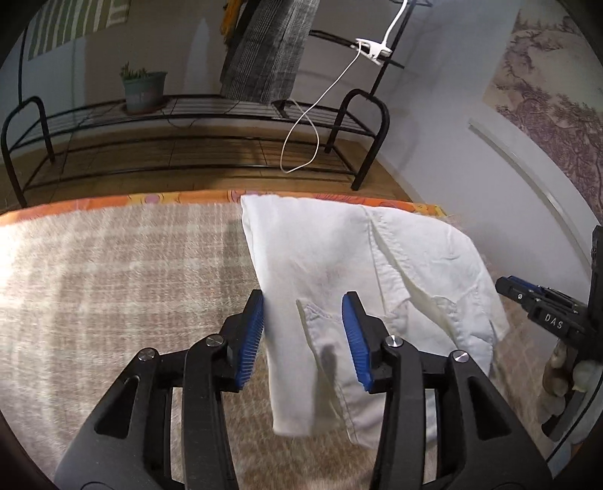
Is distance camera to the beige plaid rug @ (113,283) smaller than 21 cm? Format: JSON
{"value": true}

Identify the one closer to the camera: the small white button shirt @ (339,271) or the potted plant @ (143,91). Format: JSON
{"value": "small white button shirt"}

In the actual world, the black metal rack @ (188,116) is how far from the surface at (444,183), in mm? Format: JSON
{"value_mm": 1057}

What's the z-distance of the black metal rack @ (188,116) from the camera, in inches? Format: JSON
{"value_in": 23.6}

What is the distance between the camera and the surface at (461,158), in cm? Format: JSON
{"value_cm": 77.5}

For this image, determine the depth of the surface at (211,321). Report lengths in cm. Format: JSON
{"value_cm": 14.8}

